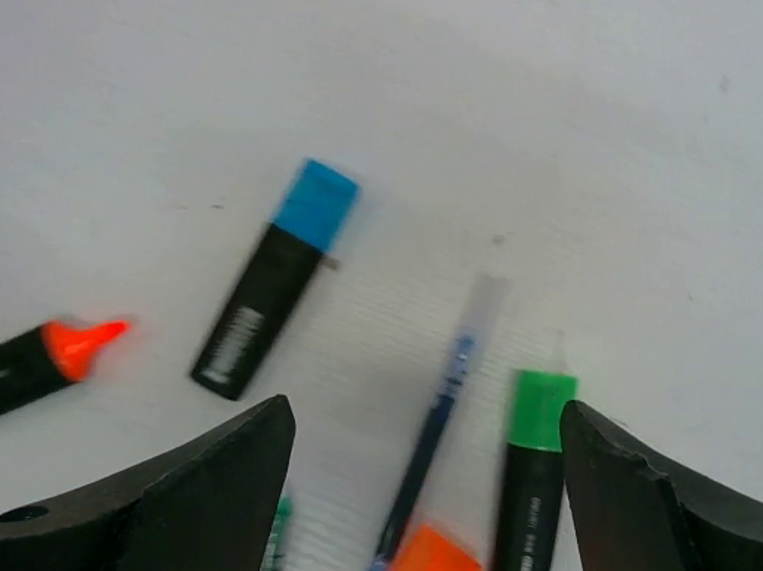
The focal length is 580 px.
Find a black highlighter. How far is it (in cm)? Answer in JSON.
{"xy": [532, 484], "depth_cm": 24.1}
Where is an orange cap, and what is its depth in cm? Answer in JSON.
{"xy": [434, 568], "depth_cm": 24.2}
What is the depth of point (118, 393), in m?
0.244
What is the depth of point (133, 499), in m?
0.082
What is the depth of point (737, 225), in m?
0.266
